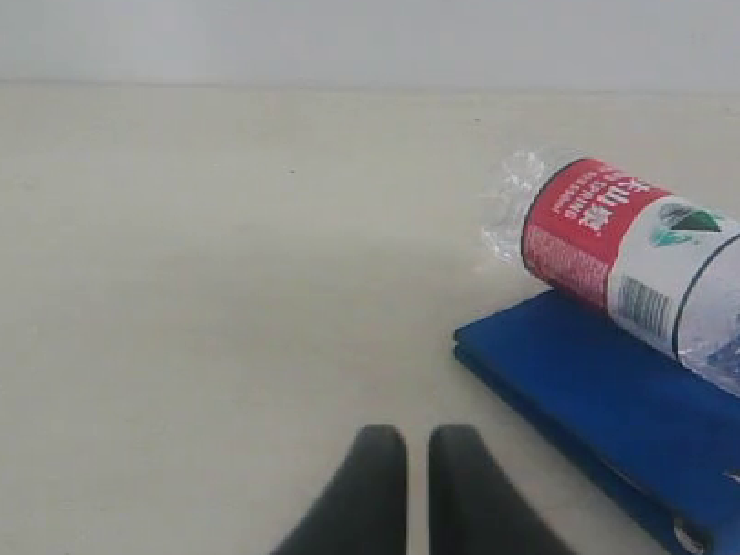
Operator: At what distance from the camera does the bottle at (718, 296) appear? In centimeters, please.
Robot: 29.3cm
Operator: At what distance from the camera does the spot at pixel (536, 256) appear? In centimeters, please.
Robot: 35.8cm
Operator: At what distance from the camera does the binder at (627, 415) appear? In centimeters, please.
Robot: 34.5cm
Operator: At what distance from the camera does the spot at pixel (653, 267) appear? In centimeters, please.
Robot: 30.9cm
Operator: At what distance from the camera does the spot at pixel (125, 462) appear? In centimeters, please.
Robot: 36.9cm
